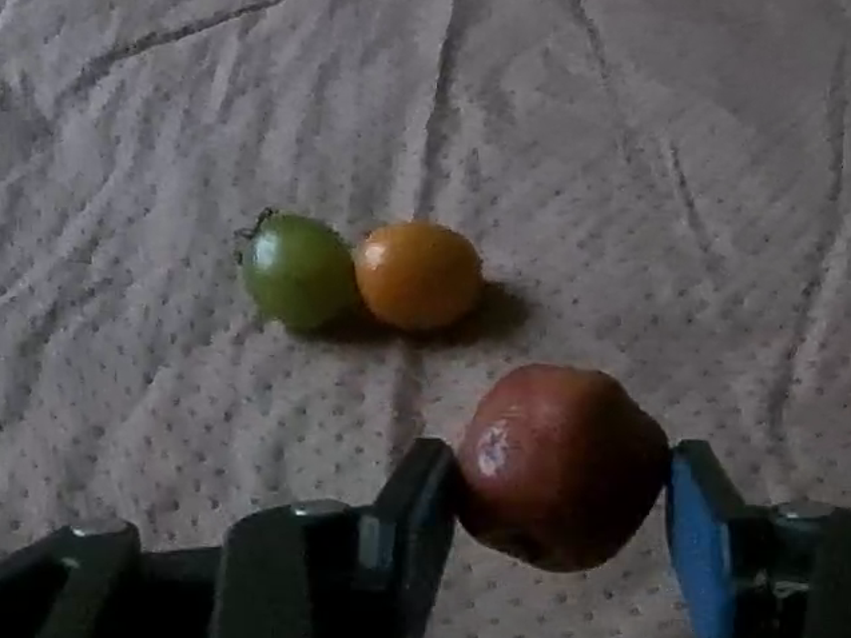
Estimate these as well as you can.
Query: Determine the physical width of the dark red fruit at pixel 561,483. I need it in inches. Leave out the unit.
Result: 1.2
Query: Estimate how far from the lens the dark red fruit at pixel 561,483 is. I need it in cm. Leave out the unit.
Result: 14.2
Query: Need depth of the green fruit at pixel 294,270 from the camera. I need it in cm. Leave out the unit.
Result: 26.5
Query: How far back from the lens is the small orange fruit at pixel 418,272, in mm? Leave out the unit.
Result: 264
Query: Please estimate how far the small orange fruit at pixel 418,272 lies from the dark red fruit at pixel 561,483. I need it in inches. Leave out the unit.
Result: 5.1
